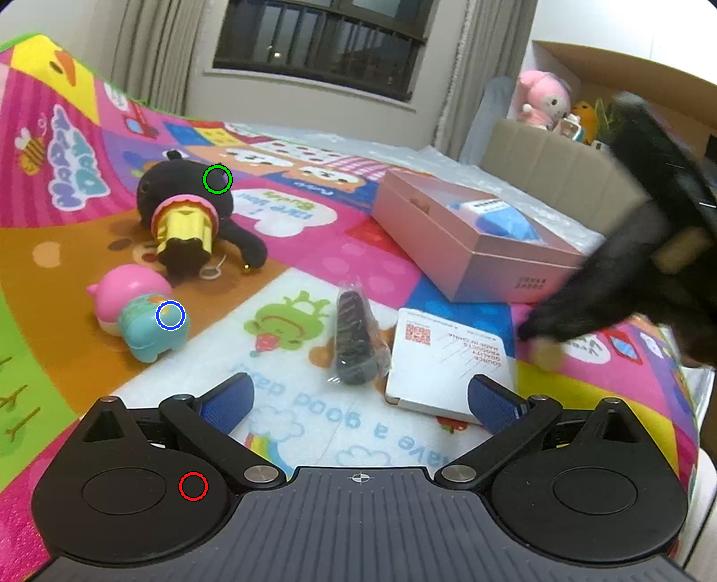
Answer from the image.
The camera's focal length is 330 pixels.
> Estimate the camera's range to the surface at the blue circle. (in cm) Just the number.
15.2
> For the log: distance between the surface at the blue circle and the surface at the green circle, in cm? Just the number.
15.6
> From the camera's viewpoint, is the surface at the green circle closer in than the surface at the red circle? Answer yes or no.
no
